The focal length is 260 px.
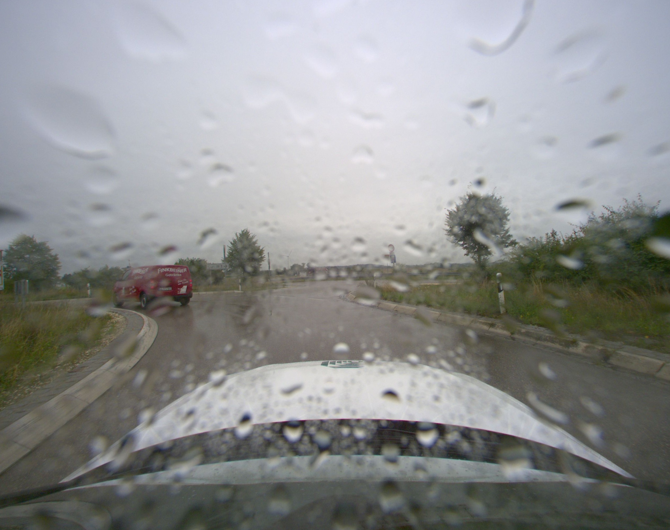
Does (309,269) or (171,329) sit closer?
(171,329)

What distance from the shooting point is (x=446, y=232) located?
15.8 metres

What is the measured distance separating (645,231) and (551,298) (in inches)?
259

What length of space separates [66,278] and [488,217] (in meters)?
42.2

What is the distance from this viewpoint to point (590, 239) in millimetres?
9371

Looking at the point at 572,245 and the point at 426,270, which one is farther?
the point at 426,270

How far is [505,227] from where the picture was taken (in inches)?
593

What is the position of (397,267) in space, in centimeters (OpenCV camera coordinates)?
(863, 30, 3500)

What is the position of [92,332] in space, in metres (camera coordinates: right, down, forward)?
(-5.30, 1.44, 5.65)

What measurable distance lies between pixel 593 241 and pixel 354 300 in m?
9.39

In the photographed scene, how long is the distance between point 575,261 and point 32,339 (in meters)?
15.8

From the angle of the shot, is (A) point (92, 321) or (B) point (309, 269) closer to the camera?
(A) point (92, 321)

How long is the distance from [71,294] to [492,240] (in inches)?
1317

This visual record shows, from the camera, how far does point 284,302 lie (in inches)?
480

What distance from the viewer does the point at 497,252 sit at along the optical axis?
48.3ft

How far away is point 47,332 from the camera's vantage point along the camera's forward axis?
232 inches

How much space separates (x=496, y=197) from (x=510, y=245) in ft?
14.4

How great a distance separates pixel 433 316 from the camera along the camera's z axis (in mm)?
7155

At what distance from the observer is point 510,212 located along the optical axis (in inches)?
568

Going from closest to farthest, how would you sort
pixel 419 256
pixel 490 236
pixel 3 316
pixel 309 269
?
pixel 3 316 → pixel 490 236 → pixel 419 256 → pixel 309 269

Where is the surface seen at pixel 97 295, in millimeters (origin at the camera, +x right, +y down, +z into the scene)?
(-18545, 2357, 20215)

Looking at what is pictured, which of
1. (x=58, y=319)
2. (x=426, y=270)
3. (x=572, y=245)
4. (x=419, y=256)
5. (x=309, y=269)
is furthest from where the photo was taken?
(x=309, y=269)

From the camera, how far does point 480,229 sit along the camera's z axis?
561 inches
